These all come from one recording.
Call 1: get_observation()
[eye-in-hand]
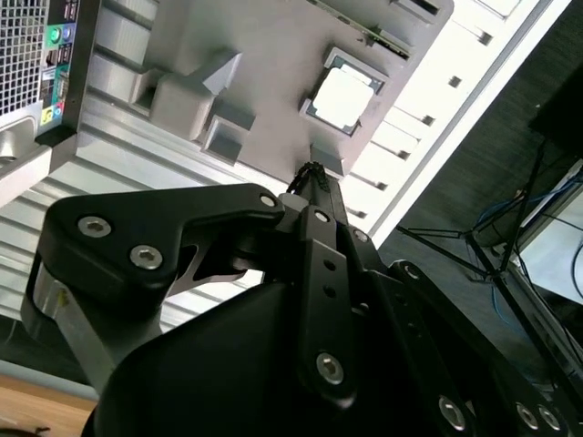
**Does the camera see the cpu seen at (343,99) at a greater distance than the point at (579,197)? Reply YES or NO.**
NO

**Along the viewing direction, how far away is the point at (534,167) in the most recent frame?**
I'd say 116.4cm.

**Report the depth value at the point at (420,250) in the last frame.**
The point at (420,250) in the last frame sits about 144.3cm away.

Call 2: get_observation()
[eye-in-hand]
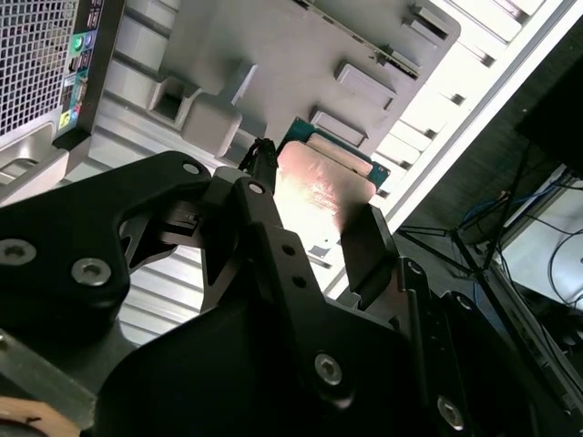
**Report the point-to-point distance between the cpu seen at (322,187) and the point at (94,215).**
Looks like 9.2cm.

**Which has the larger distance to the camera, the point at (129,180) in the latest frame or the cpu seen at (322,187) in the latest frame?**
The cpu seen at (322,187) in the latest frame, I'd say.

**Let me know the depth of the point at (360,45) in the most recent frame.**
It's about 31.2cm away.

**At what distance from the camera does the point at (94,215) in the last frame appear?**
Its depth is about 7.8cm.

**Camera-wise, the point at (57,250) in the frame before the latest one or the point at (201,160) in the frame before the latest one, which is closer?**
The point at (57,250) in the frame before the latest one, by the look of it.

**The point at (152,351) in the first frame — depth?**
Close to 6.1cm.

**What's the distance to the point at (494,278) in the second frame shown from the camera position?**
The point at (494,278) in the second frame shown sits about 109.0cm away.

